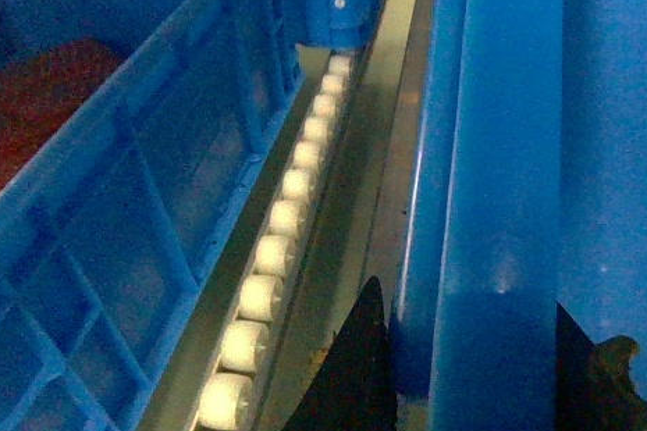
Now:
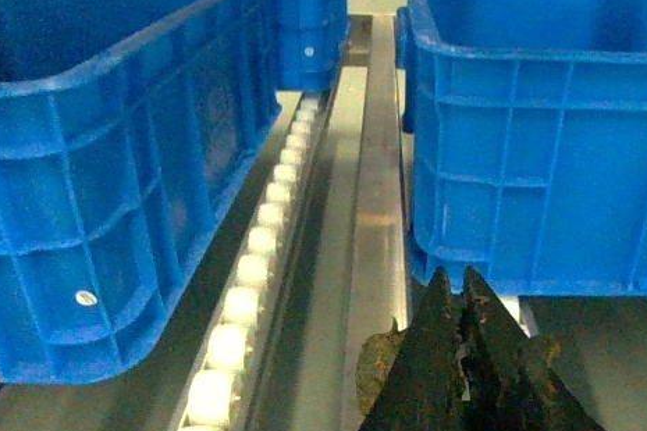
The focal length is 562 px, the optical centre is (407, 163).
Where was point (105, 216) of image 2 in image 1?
[11, 403]
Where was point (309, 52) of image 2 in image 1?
[339, 3]
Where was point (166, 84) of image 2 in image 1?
[101, 187]
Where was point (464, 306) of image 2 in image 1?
on the gripper
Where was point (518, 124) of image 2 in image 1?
hidden
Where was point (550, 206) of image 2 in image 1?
hidden
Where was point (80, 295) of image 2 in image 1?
out of view
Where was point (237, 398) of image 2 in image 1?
out of view
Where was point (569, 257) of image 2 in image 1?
hidden
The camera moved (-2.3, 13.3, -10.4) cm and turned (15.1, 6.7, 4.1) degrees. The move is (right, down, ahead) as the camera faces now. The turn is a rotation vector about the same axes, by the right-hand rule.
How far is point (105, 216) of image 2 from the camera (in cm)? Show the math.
Match in image 1: (11, 403)
Lens distortion: small
Corrected for the turn = (11, 403) rotated by (-15.1, -6.7, -4.1) degrees = (-159, 690)
Parallax in y = 690 - 216 = 474 px
Pixels from centre = 690 - 163 = 527 px
Depth = (focal length · move down - pixels from centre · move ahead) / parallax = (562 · 13.3 - 527 · (-10.4)) / 474 = (7474.6 - (-5480.8)) / 474 = 12955.4 / 474 = 27.3 cm
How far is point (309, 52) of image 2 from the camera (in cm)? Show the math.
Match in image 1: (339, 3)
Lens distortion: small
Corrected for the turn = (339, 3) rotated by (-15.1, -6.7, -4.1) degrees = (269, 161)
Parallax in y = 161 - 52 = 109 px
Pixels from centre = 161 - 163 = -2 px
Depth = (focal length · move down - pixels from centre · move ahead) / parallax = (562 · 13.3 - (-2) · (-10.4)) / 109 = (7474.6 - 20.8) / 109 = 7453.8 / 109 = 68.4 cm
